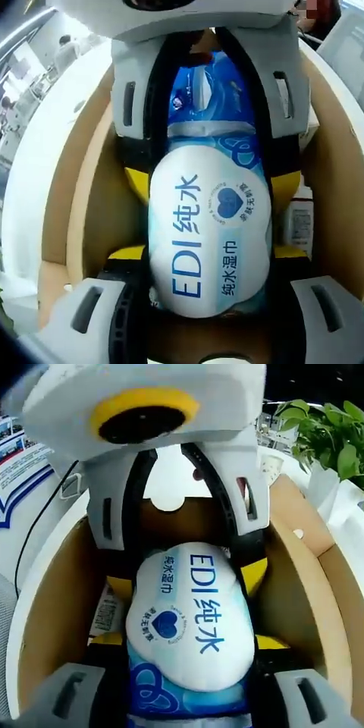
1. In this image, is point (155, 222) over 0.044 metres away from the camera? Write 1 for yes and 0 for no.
1
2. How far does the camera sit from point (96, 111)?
0.226 metres
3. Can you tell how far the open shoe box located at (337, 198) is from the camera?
0.069 metres
